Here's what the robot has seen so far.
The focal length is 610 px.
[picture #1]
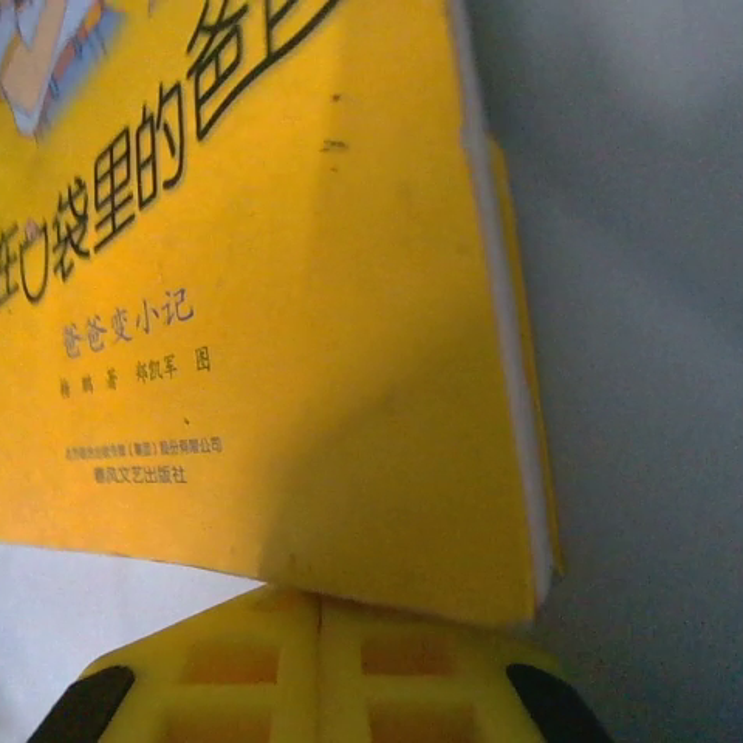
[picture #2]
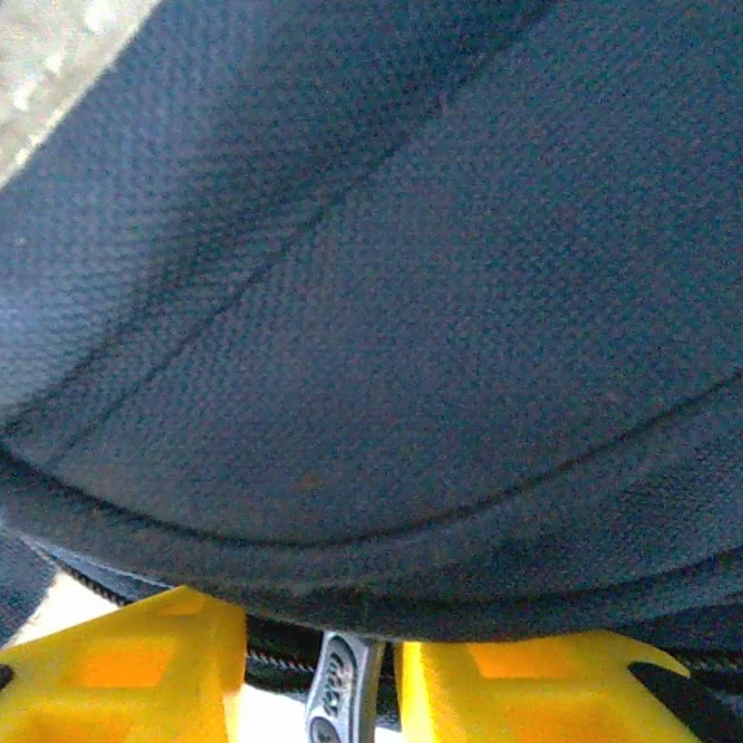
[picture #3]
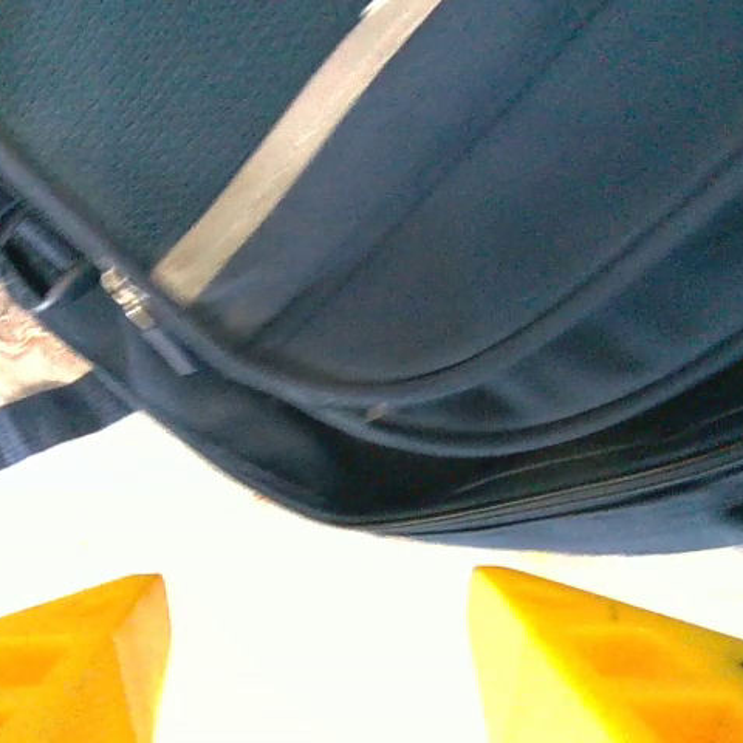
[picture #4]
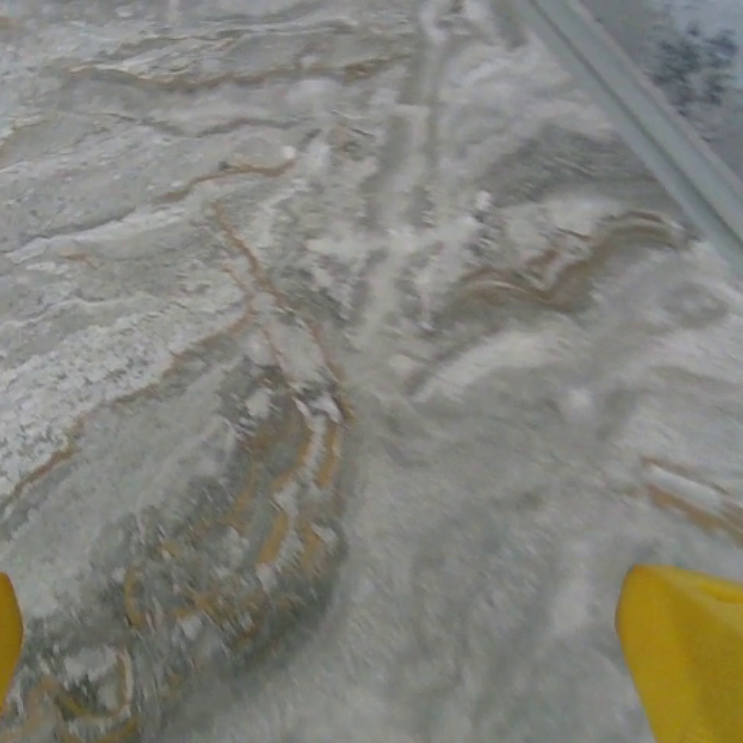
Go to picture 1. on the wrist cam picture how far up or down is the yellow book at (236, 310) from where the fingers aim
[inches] 1.7 up
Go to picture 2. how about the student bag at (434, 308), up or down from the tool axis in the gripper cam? up
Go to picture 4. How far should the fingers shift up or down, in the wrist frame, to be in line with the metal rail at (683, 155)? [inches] 2.0 up
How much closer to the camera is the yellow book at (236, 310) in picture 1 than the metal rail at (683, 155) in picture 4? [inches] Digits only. 4.5
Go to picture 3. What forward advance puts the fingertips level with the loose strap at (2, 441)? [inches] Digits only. 6.1
